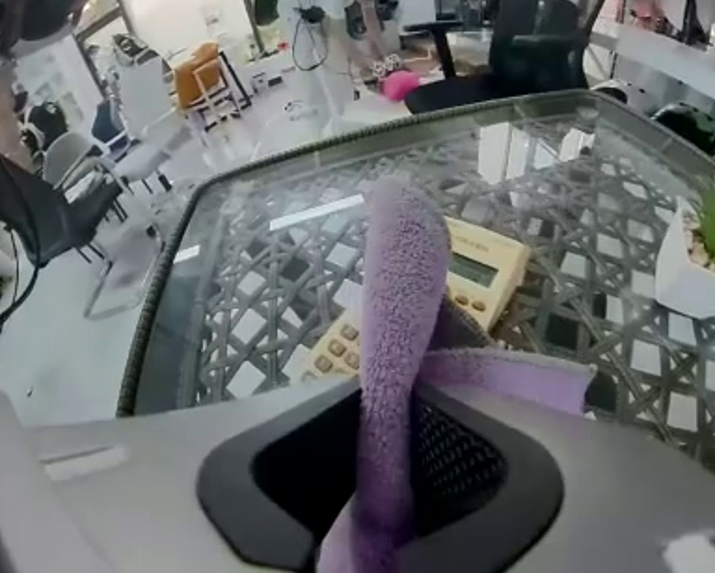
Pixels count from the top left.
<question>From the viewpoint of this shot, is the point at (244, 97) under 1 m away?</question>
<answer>Nope</answer>
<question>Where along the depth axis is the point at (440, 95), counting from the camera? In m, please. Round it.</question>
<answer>About 0.84 m</answer>
